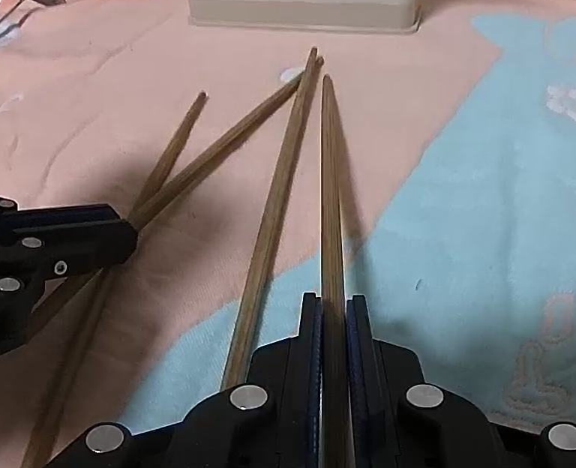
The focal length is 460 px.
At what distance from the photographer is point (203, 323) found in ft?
0.548

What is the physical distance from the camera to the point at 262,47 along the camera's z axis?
0.308 meters

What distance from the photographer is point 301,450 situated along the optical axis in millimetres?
74

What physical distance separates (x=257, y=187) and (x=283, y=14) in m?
0.180

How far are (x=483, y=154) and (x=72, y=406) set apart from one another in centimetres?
21.1

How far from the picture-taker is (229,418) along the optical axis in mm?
78

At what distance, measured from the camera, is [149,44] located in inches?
13.26

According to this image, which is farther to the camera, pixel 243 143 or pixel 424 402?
pixel 243 143

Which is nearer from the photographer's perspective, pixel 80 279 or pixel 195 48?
pixel 80 279

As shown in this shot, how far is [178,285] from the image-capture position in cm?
18.0

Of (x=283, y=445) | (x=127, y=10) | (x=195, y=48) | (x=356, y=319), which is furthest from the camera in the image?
(x=127, y=10)

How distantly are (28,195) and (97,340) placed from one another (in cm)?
11.3

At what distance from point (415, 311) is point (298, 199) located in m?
0.074

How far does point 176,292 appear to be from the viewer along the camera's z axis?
17.8cm

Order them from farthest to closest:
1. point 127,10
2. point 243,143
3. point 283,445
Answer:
point 127,10
point 243,143
point 283,445

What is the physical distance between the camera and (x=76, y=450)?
0.067 metres

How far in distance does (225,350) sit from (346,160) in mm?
109

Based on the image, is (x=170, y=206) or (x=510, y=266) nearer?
(x=510, y=266)

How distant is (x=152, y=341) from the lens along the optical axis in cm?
16.4

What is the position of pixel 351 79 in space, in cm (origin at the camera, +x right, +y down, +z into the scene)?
(3.8, -9.3, 26.7)

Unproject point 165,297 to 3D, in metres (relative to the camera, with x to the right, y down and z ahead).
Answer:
(-0.048, 0.025, 0.177)

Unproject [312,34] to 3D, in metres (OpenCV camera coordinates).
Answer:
(0.016, -0.145, 0.315)

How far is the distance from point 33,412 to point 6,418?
0.014m
